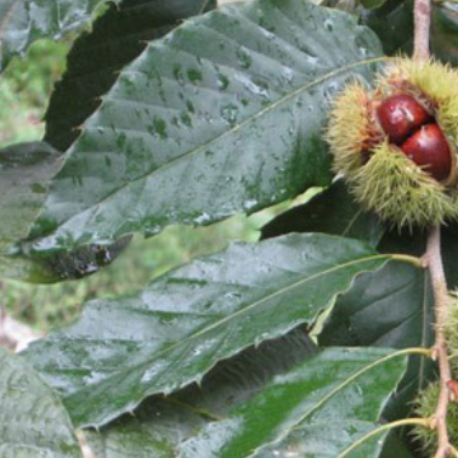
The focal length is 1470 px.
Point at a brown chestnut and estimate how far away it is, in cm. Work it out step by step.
Pixel: (429, 151)
Endpoints: (417, 131), (446, 179)
Span in pixels = sqrt((446 - 417)^2 + (179 - 131)^2) = 56 px
True span ≈ 2.6 cm
Depth = focal length * true span / span in pixels = 1470 * 2.6 / 56 = 68.2 cm
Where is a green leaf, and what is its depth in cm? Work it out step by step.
Pixel: (196, 320)
Endpoints: (50, 383), (368, 247)
Span in pixels = sqrt((368 - 50)^2 + (383 - 247)^2) = 346 px
True span ≈ 14.7 cm
Depth = focal length * true span / span in pixels = 1470 * 14.7 / 346 = 62.5 cm
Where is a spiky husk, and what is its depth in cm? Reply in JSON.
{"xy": [395, 168], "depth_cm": 67.2}
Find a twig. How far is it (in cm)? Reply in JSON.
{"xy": [439, 341], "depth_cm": 64.6}
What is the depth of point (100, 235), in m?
0.618
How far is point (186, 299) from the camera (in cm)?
63.2
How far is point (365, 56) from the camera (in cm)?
71.4
